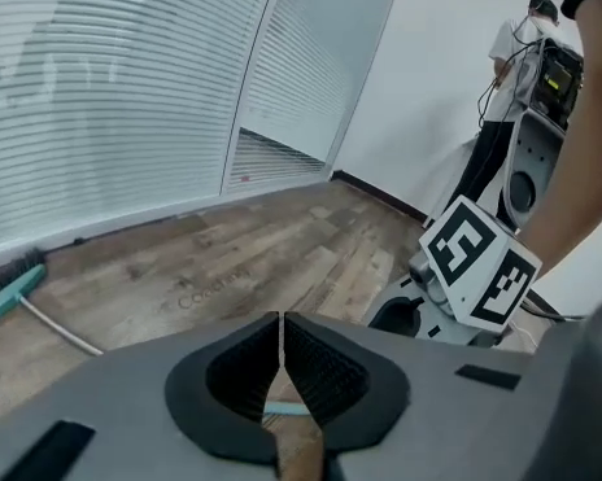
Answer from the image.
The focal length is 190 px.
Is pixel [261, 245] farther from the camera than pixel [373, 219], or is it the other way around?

Pixel [373, 219].

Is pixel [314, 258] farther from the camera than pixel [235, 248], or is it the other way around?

Pixel [314, 258].

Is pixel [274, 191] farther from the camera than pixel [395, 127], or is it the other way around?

Pixel [395, 127].

